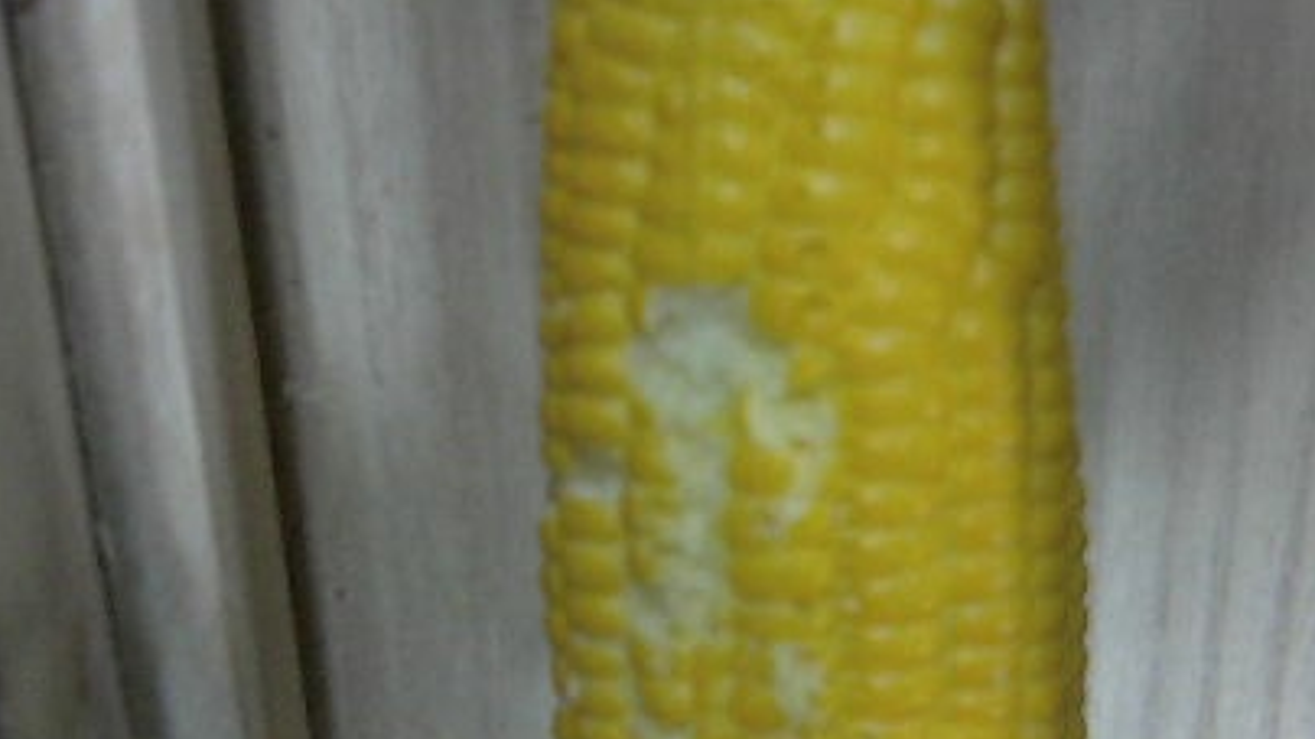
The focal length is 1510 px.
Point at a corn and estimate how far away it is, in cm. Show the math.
Location: (812, 402)
Edge pixels: (545, 436), (1075, 436)
Apparent size = 1075 - 545 = 530 px
Actual size ≈ 4.2 cm
Distance from the camera = focal length × actual size / apparent size = 1510 × 4.2 / 530 = 12.0 cm
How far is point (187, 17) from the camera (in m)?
0.13
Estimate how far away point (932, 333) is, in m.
0.11
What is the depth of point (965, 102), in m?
0.11
